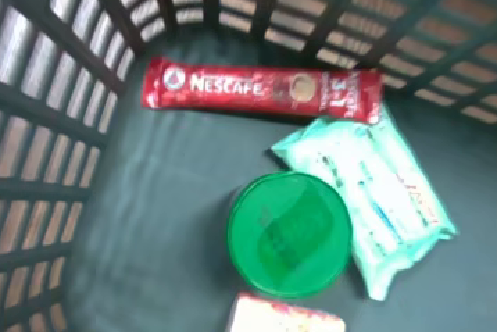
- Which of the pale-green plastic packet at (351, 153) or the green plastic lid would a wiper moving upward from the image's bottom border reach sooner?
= the green plastic lid
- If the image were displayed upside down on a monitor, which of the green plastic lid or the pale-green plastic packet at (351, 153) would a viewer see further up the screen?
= the green plastic lid
